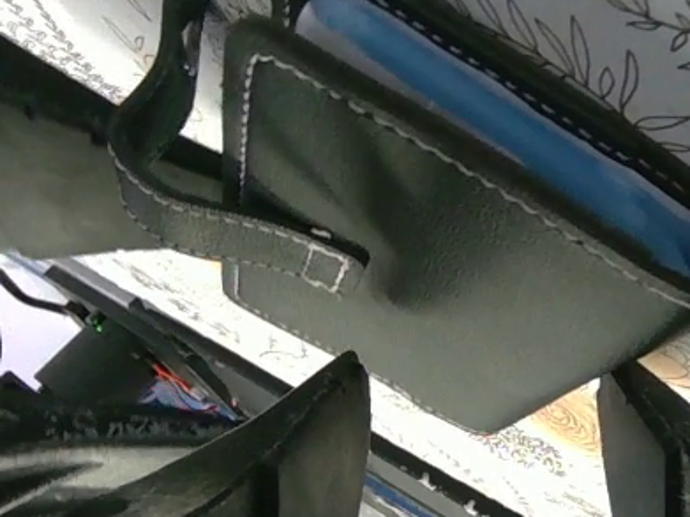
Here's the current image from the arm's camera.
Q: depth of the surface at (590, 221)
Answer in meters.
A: roughly 0.099m
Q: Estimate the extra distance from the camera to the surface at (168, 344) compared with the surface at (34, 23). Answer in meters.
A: roughly 0.276m
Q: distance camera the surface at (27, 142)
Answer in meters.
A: roughly 0.150m
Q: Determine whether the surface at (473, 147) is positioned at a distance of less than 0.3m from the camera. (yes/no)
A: yes
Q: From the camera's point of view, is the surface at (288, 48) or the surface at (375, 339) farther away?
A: the surface at (375, 339)
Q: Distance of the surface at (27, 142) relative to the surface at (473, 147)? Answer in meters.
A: roughly 0.087m
